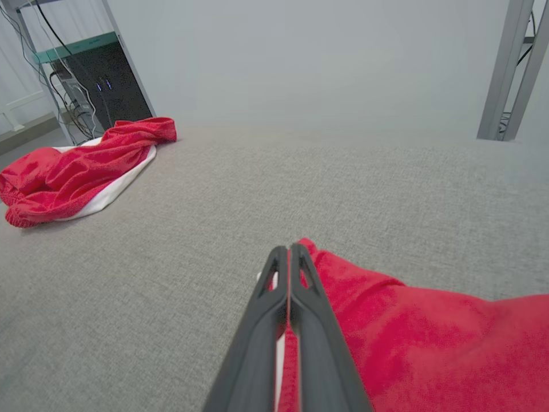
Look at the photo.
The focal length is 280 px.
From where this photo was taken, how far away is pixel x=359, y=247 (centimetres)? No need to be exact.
roughly 19 centimetres
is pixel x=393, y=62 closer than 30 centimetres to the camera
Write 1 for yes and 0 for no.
0
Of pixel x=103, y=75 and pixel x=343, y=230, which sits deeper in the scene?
pixel x=103, y=75
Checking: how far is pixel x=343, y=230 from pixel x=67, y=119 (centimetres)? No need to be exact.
roughly 187 centimetres
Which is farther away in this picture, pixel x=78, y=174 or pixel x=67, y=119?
pixel x=67, y=119
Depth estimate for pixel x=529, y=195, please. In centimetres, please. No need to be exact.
roughly 21 centimetres
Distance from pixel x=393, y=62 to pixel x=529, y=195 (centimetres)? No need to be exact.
roughly 46 centimetres
